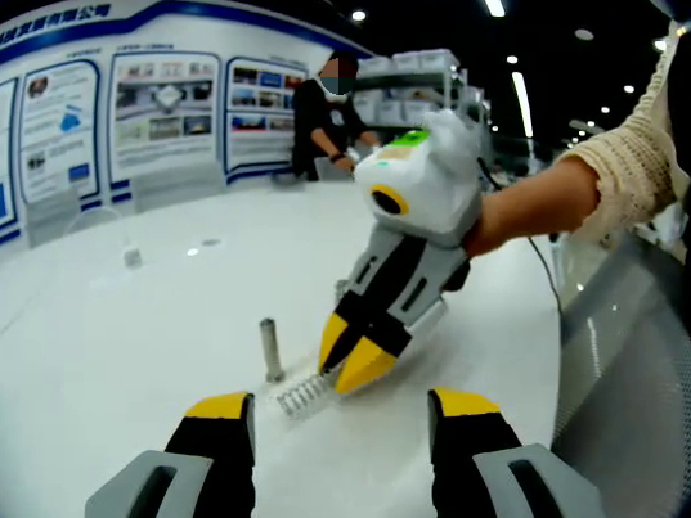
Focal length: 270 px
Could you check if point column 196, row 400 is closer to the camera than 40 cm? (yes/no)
yes

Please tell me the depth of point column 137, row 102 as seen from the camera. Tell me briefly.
Estimated at 129 cm.

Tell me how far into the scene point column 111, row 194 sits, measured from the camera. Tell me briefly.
Approximately 138 cm.

